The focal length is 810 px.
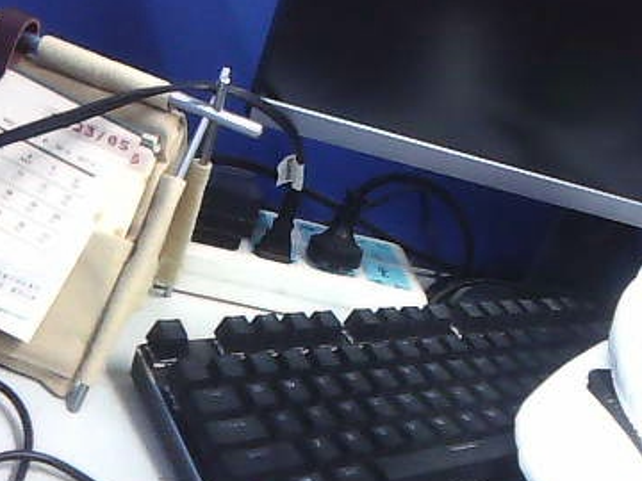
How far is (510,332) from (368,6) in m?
0.222

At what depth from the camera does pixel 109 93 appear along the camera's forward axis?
40.3cm

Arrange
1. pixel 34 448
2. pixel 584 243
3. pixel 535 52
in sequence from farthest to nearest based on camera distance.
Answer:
pixel 584 243, pixel 535 52, pixel 34 448

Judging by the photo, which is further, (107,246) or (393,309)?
(393,309)

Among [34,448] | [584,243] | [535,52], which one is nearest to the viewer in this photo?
[34,448]

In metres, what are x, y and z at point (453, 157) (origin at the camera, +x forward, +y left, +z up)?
(0.478, -0.079, 0.050)

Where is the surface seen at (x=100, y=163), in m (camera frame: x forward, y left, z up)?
(0.400, 0.108, 0.038)

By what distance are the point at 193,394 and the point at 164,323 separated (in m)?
0.047

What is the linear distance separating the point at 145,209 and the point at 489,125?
0.672 feet

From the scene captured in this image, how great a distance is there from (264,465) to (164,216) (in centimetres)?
13.1

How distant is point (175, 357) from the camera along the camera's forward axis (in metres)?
0.410

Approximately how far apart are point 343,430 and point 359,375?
0.043 metres

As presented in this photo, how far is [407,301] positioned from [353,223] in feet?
0.213

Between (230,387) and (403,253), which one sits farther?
(403,253)

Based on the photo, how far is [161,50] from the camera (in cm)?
57.9

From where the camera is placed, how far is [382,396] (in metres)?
0.419

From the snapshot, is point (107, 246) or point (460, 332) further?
point (460, 332)

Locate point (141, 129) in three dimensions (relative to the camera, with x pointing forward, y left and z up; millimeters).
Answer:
(405, 89, 56)

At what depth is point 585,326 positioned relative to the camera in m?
0.544

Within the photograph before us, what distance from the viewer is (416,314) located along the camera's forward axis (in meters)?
0.493

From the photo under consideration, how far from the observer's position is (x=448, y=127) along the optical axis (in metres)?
0.469

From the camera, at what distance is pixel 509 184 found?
492mm

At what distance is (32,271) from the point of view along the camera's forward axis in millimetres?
394
